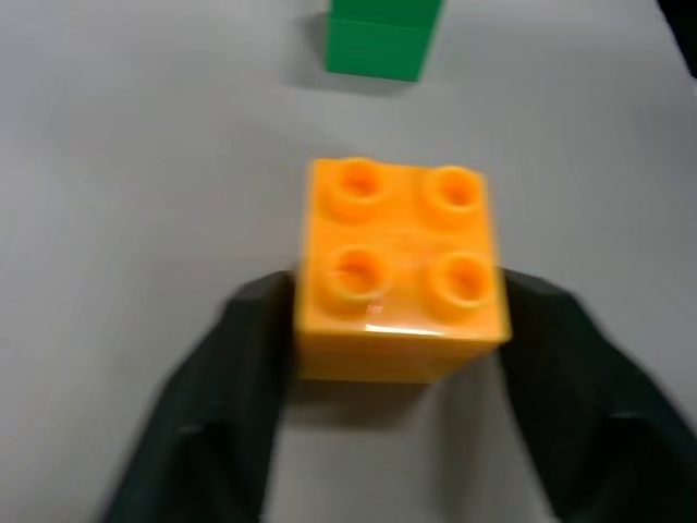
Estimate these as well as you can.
Relative to the yellow-orange cube at (x=400, y=299), does the green cube at (x=362, y=48) belong to the background or the foreground of the shot?
A: the foreground
B: the background
B

Reading the photo as a north-up map, which of the green cube at (x=362, y=48) or the yellow-orange cube at (x=400, y=299) would you reach first when walking in from its southern edge?
A: the yellow-orange cube
B: the green cube
A

If pixel size alone were used to judge real size, would that method underestimate or overestimate the green cube at (x=362, y=48) relative to the yellow-orange cube at (x=400, y=299)?
A: underestimate
B: overestimate
A

